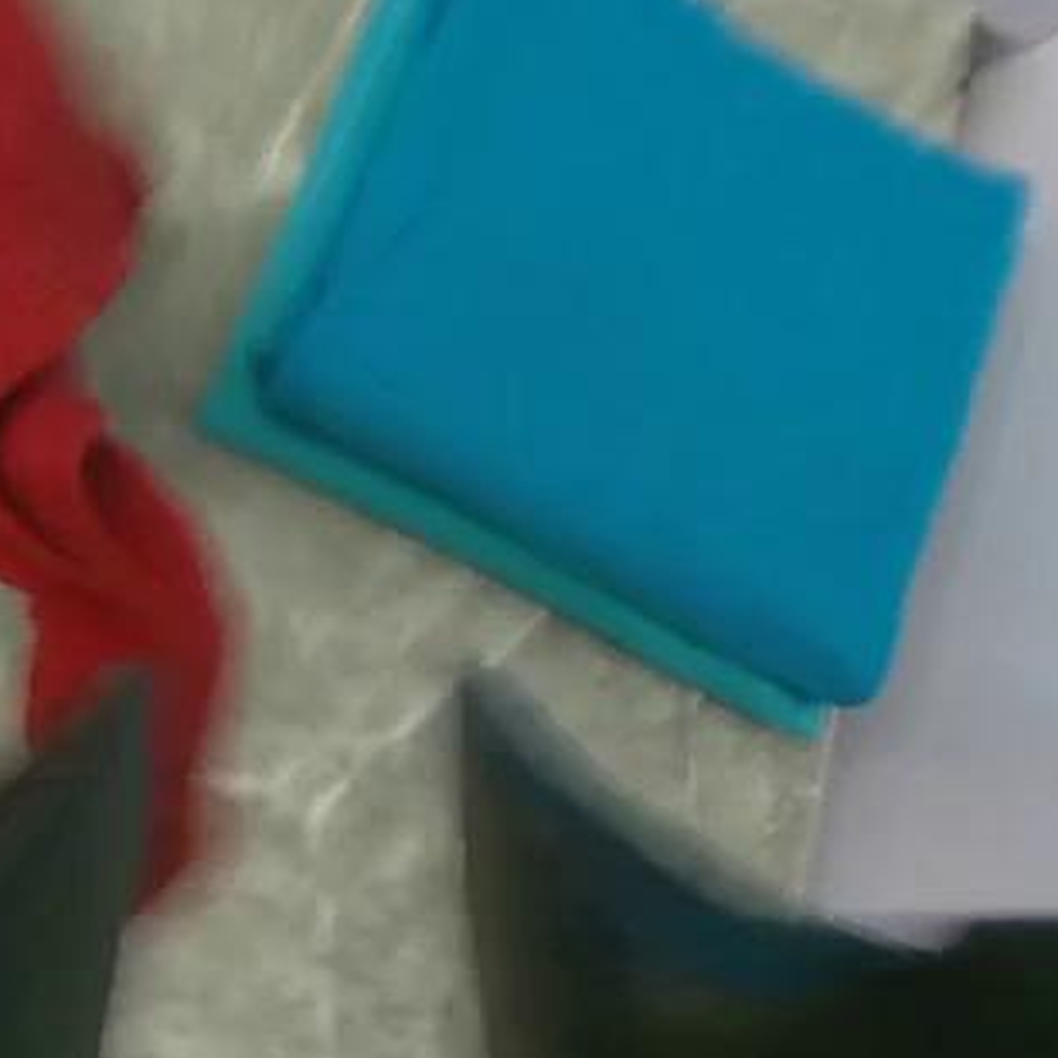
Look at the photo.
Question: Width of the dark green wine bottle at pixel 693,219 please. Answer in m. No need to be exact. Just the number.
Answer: not in view

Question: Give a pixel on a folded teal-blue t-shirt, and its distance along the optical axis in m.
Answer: 658,301, 0.43 m

